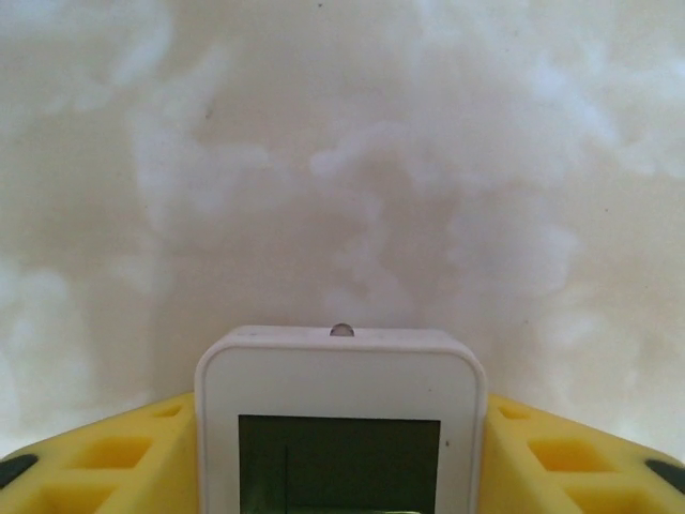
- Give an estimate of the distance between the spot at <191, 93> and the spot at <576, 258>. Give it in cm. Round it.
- 9 centimetres
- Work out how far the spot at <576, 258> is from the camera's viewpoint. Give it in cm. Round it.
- 9 centimetres
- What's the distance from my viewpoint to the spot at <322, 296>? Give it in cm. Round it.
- 9 centimetres
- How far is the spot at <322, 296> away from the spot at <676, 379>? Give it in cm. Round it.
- 8 centimetres
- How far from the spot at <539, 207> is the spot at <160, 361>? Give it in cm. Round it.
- 9 centimetres
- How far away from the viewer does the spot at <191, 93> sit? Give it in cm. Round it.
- 9 centimetres
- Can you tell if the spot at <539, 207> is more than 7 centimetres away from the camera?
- yes
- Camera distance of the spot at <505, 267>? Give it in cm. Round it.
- 9 centimetres
